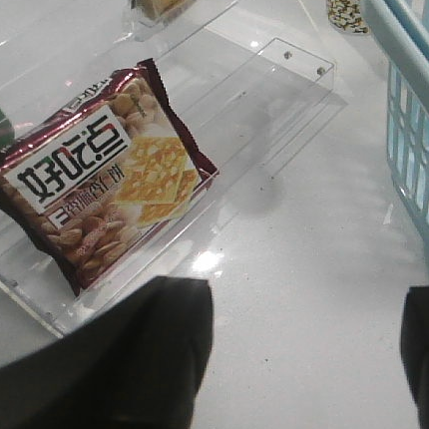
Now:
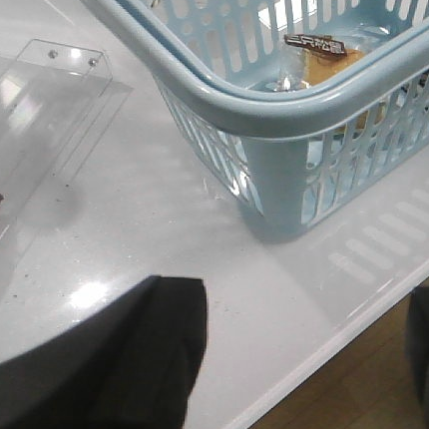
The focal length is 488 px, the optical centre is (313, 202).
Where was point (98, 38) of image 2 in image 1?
[327, 49]
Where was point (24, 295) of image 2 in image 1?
[215, 266]
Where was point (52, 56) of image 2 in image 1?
[286, 56]
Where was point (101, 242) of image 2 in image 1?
[289, 240]
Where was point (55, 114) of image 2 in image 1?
[276, 110]
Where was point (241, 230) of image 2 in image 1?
[422, 273]
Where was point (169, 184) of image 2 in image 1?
[361, 204]
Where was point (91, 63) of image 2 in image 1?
[319, 71]
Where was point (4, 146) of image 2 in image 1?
[228, 127]
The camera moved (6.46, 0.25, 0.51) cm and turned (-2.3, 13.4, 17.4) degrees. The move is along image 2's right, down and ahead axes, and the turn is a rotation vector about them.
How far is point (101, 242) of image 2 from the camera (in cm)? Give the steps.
Same point in image 1: (289, 240)
Lens distortion: small
Corrected for the turn = (289, 240) rotated by (2.3, -13.4, -17.4) degrees = (183, 245)
Parallax in x = 183 − 101 = 82 px
Pixels from centre = 183 − 313 = -130 px
Depth = (focal length × move right − pixels from centre × move ahead) / parallax = (488 × 6.46 − (-130) × 0.51) / 82 = (3152.48 − (-66.3)) / 82 = 3218.78 / 82 = 39.3 cm
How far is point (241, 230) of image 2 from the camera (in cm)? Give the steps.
Same point in image 1: (422, 273)
Lens distortion: small
Corrected for the turn = (422, 273) rotated by (2.3, -13.4, -17.4) degrees = (320, 234)
Parallax in x = 320 − 241 = 79 px
Pixels from centre = 320 − 313 = 7 px
Depth = (focal length × move right − pixels from centre × move ahead) / parallax = (488 × 6.46 − 7 × 0.51) / 79 = (3152.48 − 3.57) / 79 = 3148.91 / 79 = 39.9 cm
